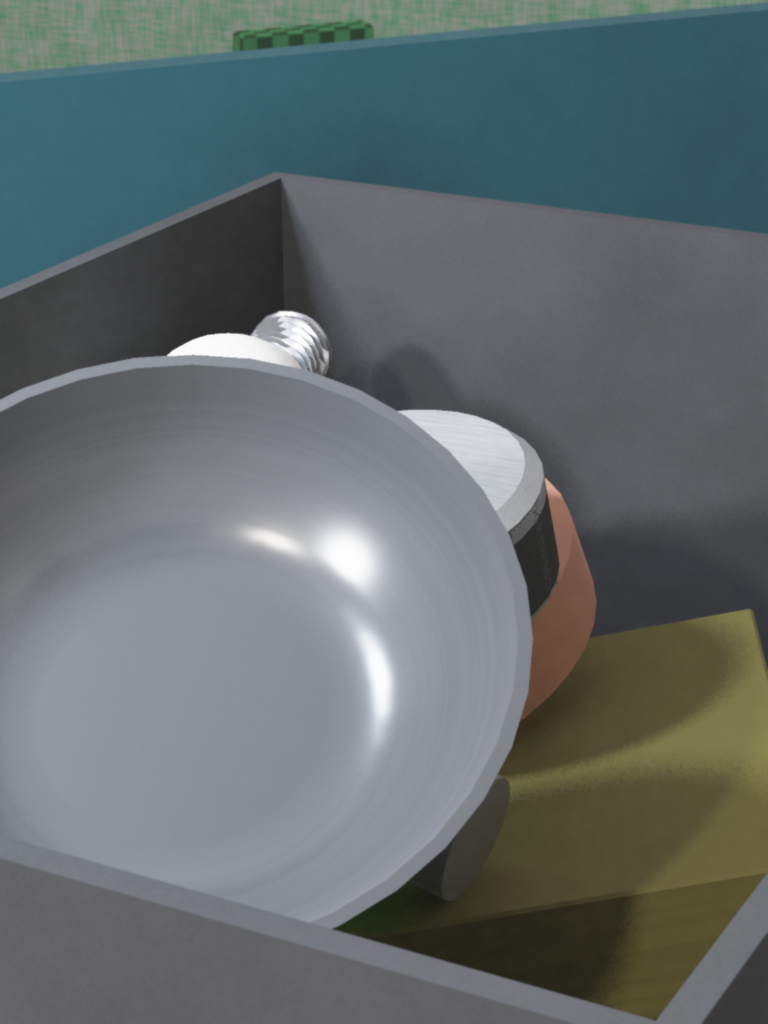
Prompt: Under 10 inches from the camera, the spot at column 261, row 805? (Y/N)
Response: N.

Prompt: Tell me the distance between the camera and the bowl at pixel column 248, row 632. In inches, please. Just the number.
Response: 20.8

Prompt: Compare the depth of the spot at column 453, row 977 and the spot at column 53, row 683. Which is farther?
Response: spot at column 53, row 683

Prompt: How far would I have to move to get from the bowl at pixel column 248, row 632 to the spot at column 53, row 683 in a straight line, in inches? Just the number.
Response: 1.7

